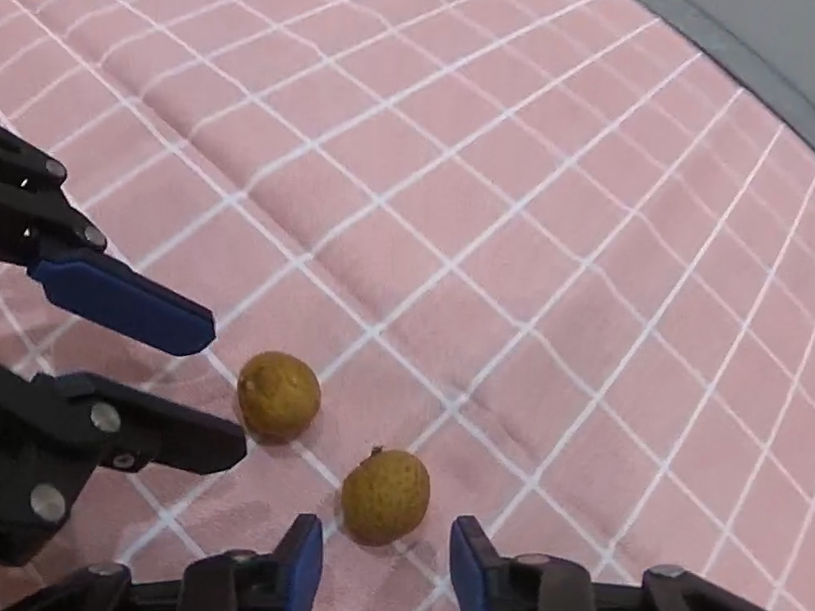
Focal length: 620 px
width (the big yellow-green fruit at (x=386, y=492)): 0.026 m
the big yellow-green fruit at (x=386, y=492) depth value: 0.178 m
